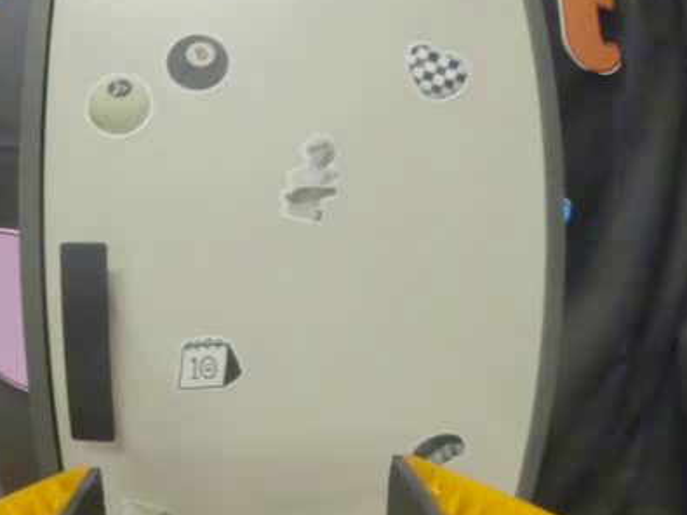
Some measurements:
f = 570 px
distance camera to the point at (x=482, y=364) - 39.9 centimeters
farther from viewpoint the black vertical handle @ (x=84, y=345) vs the point at (x=420, y=265) - the point at (x=420, y=265)
the point at (x=239, y=475) z-depth - 37.5 centimeters
camera range to the tall white cabinet @ (x=293, y=260) - 36.8 centimeters
